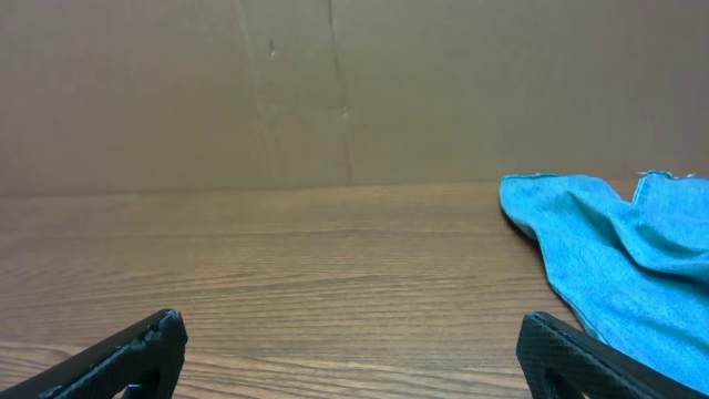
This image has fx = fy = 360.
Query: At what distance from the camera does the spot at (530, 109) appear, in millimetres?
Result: 547 mm
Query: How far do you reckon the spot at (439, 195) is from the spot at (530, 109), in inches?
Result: 7.5 in
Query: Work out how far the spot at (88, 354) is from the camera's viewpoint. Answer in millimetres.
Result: 67 mm
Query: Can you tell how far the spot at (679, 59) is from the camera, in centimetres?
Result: 49.1 cm
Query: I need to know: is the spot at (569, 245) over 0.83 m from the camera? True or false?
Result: False
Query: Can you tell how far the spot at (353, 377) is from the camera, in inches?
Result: 11.5 in
